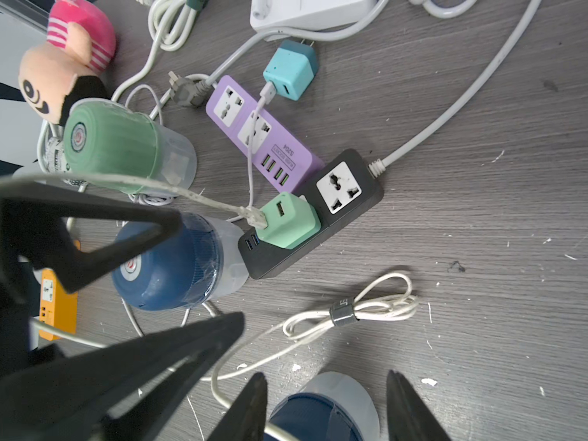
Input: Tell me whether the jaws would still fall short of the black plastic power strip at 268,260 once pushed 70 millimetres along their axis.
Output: yes
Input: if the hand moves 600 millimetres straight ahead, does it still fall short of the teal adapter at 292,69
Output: no
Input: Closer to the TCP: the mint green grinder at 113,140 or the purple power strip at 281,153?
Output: the purple power strip
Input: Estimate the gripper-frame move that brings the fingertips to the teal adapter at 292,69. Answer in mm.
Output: left 42 millimetres / up 110 millimetres / forward 241 millimetres
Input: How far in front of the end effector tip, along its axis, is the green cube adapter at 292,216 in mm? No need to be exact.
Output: about 125 millimetres
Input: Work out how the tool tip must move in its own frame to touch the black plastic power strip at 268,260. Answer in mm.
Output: left 59 millimetres / down 37 millimetres / forward 141 millimetres
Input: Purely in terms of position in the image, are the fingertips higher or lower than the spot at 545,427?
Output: higher
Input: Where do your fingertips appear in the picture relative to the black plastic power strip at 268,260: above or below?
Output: below
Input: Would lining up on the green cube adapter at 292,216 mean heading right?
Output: no
